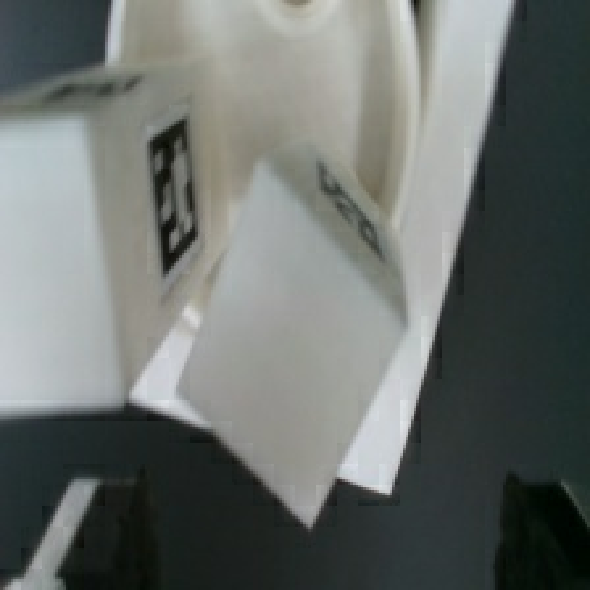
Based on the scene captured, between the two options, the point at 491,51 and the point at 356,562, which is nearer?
the point at 491,51

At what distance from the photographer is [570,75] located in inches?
6.67

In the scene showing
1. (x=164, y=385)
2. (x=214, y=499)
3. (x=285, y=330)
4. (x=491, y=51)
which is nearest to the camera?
(x=285, y=330)

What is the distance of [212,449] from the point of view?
19.7 cm

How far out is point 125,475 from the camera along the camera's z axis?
0.197 m

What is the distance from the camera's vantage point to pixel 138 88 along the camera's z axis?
0.096 meters

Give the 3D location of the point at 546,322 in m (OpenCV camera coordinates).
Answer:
(0.114, 0.008, 0.193)

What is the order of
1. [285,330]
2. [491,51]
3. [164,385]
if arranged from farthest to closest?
1. [164,385]
2. [491,51]
3. [285,330]

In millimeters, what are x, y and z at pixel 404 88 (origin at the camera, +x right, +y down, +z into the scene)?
(36, -39, 142)

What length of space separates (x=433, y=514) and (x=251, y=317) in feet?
0.537

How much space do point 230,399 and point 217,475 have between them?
12.3 centimetres

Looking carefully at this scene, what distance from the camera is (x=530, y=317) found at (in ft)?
0.629

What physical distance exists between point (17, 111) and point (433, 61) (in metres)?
0.117

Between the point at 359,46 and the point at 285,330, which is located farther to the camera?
the point at 359,46

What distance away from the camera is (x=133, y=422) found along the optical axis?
192mm

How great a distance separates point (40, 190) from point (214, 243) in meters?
0.062

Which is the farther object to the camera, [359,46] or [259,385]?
[359,46]

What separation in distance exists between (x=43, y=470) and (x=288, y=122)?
147 mm

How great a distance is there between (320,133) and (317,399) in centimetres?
8.6

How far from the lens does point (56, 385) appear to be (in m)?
0.086

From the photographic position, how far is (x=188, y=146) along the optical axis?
0.117m

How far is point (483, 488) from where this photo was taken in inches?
8.31

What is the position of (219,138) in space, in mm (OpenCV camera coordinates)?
(-30, -32, 158)
